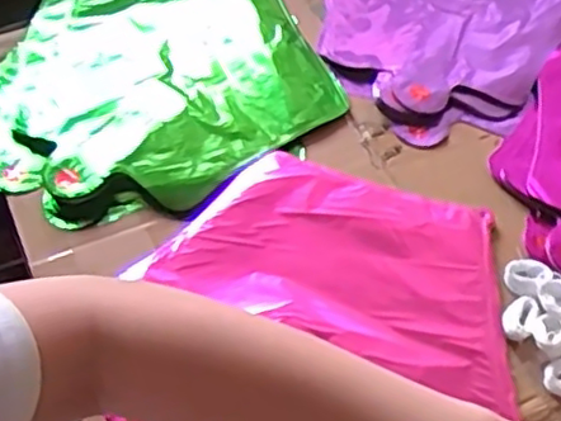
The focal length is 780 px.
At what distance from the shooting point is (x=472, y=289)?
19.42 inches

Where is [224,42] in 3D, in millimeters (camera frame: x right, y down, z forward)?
(-46, -136, 634)

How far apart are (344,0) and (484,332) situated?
1.138ft

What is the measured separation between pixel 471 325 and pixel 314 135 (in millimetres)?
191

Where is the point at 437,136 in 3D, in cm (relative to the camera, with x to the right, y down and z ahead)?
(11.9, -5.7, 58.8)

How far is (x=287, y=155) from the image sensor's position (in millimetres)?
570

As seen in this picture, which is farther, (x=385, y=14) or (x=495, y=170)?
(x=385, y=14)

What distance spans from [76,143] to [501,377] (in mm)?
336

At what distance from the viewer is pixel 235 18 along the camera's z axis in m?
0.645

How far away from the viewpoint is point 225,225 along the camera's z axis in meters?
0.526

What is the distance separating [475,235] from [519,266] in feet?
0.119

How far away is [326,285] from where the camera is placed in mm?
496

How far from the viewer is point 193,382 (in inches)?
14.22

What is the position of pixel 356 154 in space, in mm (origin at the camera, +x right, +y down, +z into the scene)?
(56, -42, 576)

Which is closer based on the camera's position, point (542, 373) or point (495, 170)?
point (542, 373)

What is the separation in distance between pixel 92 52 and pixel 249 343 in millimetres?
363

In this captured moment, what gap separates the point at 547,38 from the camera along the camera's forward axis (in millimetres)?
654

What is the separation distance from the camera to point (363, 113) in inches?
23.81

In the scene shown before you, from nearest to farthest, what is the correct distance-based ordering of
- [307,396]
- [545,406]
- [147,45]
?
[307,396] < [545,406] < [147,45]

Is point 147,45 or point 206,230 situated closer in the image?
point 206,230

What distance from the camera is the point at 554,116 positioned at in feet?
1.972

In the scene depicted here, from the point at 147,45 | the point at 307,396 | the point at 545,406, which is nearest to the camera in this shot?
the point at 307,396

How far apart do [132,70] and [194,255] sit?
0.629 feet
